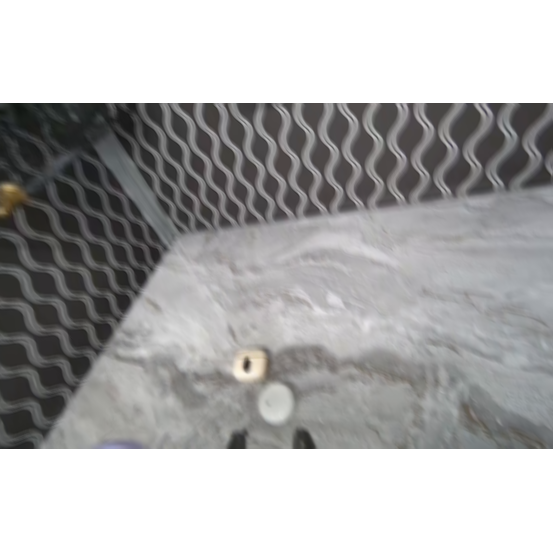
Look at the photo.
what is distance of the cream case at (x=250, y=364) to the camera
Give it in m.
approx. 0.388 metres
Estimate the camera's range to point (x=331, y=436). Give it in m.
approx. 0.316 metres
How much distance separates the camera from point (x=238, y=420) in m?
approx. 0.363 metres
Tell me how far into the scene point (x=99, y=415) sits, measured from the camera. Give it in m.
approx. 0.437 metres
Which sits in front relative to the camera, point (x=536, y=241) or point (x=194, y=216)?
point (x=536, y=241)
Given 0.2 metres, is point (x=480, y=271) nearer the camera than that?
no
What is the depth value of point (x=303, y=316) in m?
approx. 0.447 metres
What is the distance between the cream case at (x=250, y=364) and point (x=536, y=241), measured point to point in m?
approx. 0.453 metres
